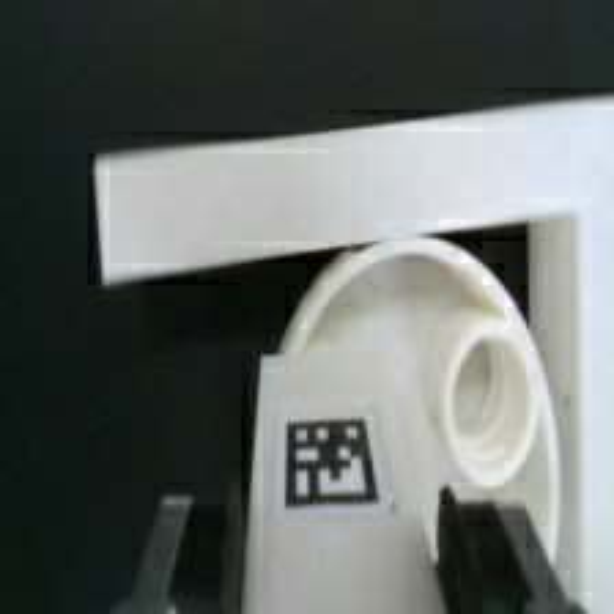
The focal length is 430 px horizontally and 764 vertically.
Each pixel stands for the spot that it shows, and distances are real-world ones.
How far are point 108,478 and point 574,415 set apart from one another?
0.170 meters

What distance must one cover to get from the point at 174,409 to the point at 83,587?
5.3 centimetres

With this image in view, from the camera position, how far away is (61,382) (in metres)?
0.163

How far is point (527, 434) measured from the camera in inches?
5.89

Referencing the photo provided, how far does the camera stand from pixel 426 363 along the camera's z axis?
0.157 metres

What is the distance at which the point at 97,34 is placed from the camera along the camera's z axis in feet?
0.508

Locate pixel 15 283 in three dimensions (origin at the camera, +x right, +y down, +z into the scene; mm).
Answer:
(-109, -4, 159)

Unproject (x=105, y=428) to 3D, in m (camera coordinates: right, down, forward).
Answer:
(-0.078, 0.027, 0.166)

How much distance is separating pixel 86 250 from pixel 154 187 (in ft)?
0.154

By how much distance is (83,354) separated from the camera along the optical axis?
0.534ft

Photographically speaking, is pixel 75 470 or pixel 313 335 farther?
pixel 75 470

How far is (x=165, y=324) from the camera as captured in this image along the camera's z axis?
0.164m

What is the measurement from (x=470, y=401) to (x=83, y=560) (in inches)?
5.97

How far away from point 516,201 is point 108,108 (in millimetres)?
143

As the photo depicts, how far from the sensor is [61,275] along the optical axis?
0.525 ft

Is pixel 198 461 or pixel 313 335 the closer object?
pixel 313 335

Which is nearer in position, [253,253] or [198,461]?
[253,253]

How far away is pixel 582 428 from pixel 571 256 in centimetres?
3.3

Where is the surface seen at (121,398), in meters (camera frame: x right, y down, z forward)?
(-0.072, 0.021, 0.165)

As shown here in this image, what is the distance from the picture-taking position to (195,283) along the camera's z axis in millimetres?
164

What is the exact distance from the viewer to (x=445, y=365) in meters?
0.149
